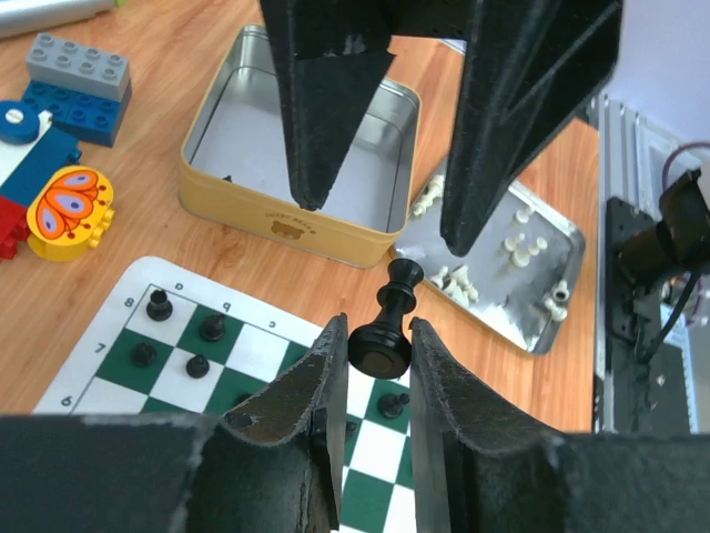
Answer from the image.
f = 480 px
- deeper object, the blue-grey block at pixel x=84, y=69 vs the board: The blue-grey block
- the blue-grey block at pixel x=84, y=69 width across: 3.5 centimetres
